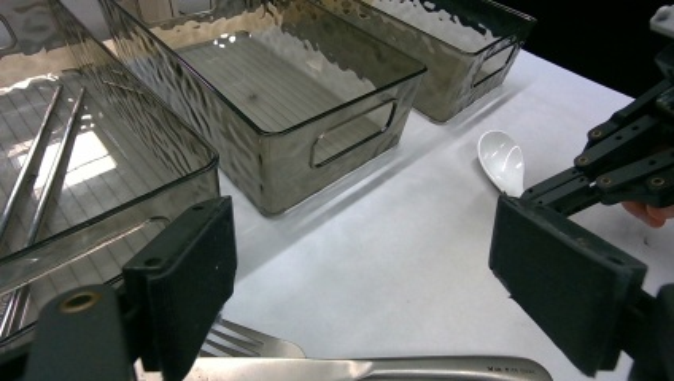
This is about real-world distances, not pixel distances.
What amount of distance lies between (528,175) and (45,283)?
0.367 m

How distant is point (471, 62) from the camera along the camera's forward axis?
0.302 meters

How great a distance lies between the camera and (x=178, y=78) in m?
0.245

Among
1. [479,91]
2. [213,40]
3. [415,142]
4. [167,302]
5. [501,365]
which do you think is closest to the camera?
[167,302]

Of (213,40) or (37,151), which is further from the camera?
(213,40)

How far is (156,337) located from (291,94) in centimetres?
31.0

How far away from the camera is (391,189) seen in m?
0.281

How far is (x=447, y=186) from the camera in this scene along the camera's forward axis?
0.956ft

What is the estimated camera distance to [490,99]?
1.314ft

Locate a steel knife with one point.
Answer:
[374, 370]

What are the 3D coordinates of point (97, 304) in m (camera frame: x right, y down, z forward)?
(-0.041, 0.019, 0.059)

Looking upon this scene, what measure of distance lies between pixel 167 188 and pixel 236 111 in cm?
6.4

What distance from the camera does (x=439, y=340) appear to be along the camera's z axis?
0.202 meters

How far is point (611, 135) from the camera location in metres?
0.218

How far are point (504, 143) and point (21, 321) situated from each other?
14.38 inches

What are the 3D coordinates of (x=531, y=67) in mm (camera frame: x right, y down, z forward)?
(272, -173, 479)

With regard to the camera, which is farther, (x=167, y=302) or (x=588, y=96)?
(x=588, y=96)

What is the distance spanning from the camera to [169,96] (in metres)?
0.278

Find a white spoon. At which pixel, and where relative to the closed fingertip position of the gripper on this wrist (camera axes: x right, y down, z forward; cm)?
[503, 161], offset (14.3, -3.5, 20.4)
